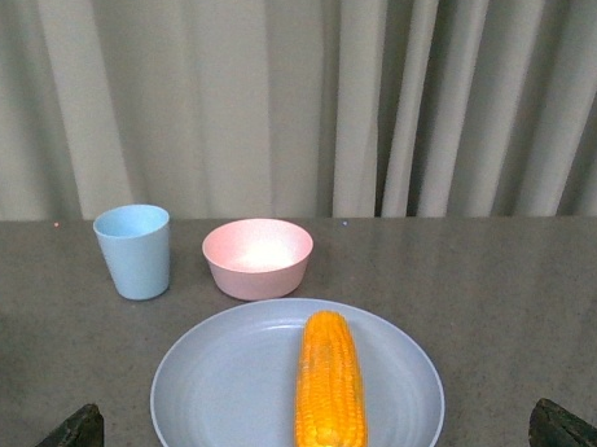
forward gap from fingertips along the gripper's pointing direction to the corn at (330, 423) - 17.8 cm
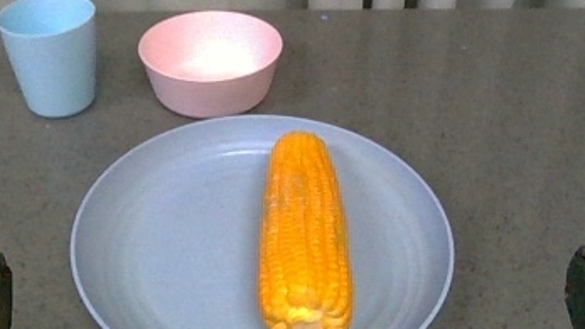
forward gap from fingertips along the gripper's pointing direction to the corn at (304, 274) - 17.9 cm
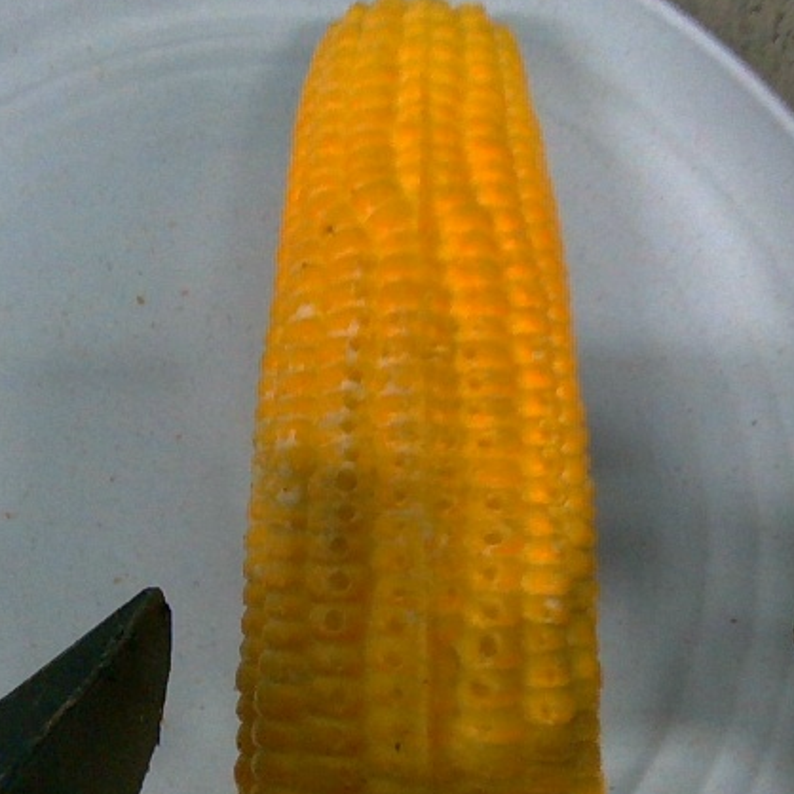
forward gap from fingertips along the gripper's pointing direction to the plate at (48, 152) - 7.2 cm
